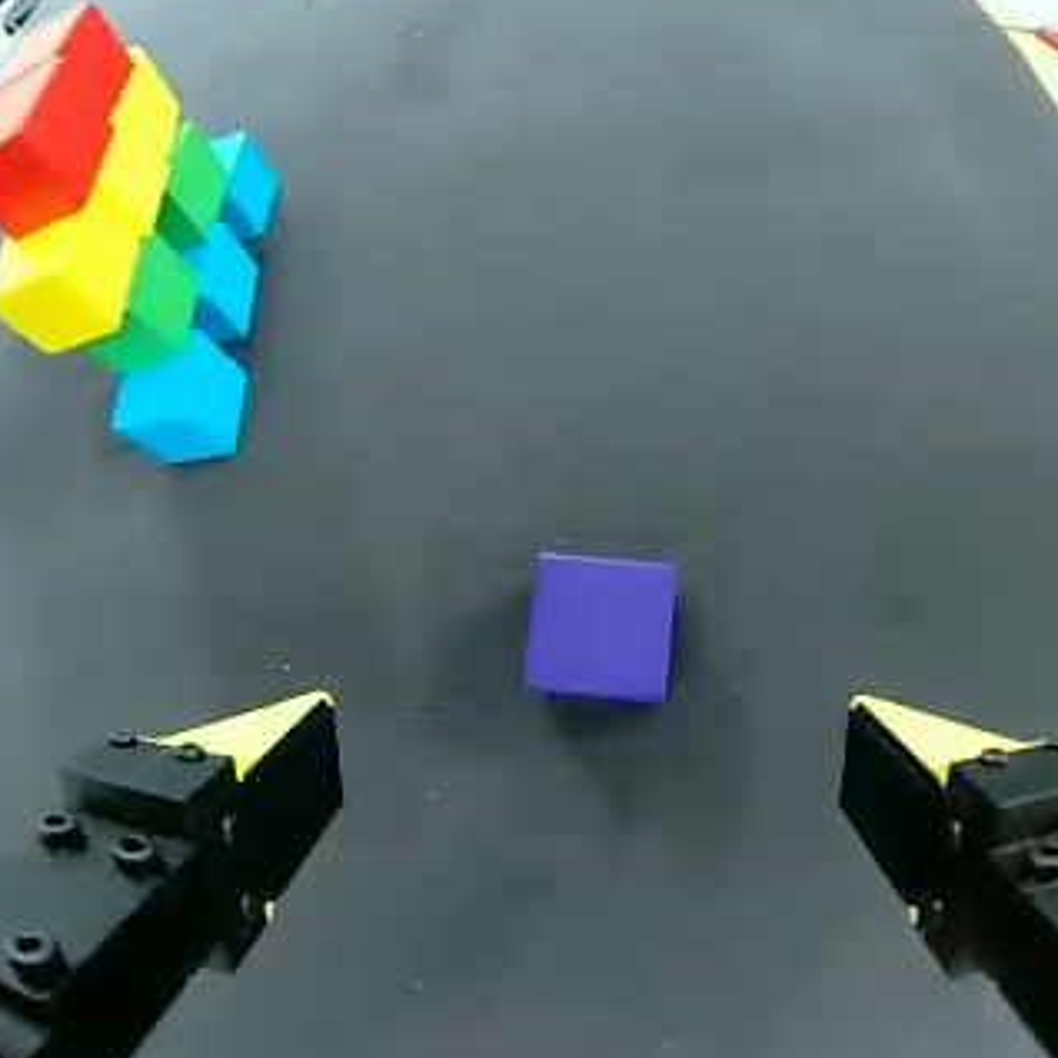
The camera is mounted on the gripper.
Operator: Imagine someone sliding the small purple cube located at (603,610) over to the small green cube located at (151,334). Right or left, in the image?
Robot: Left
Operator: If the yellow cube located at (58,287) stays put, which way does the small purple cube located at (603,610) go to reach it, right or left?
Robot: Left
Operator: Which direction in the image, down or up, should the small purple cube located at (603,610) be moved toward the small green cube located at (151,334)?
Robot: Up
